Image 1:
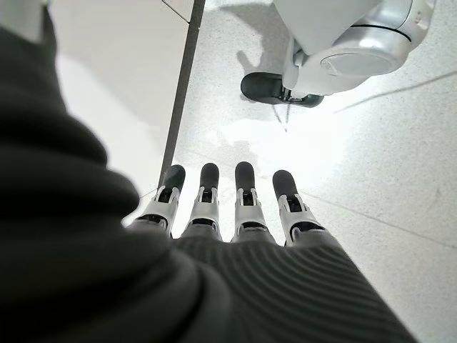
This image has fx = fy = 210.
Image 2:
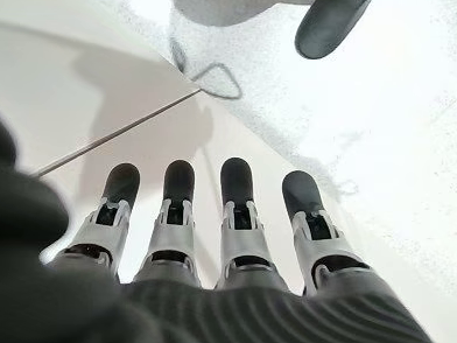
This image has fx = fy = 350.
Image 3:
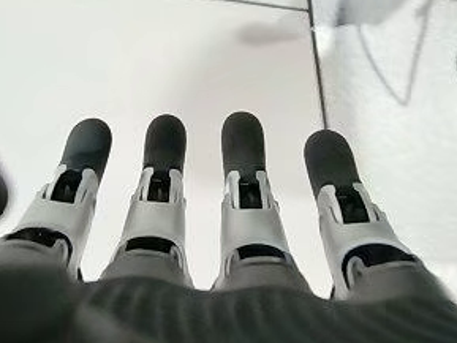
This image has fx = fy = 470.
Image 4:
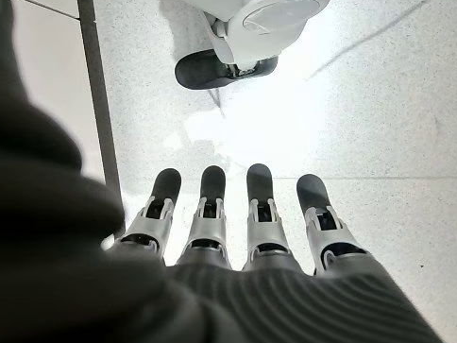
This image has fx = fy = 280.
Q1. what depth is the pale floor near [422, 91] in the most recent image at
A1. Depth: 53.1 centimeters.

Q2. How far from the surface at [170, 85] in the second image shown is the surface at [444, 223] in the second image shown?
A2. Somewhere around 50.3 centimeters.

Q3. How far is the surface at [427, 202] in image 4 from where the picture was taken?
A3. It's 57.3 centimeters away.

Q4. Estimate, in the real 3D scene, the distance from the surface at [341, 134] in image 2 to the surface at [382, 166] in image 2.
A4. That's roughly 8.6 centimeters.

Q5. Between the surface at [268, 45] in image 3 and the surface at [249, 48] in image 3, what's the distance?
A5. approx 3.2 centimeters

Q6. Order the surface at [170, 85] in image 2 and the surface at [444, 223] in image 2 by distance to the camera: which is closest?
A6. The surface at [170, 85] in image 2, I think.

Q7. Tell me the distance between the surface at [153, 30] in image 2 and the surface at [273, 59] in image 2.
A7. My estimate is 19.9 centimeters.

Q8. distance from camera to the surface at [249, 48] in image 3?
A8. The depth is 39.5 centimeters.

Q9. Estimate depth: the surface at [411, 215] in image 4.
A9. The depth is 58.0 centimeters.

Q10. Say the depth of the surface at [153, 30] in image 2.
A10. Around 55.7 centimeters.

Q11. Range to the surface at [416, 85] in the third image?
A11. Somewhere near 54.2 centimeters.

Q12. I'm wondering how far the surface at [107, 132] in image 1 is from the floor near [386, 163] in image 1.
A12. Roughly 58.0 centimeters in a straight line.

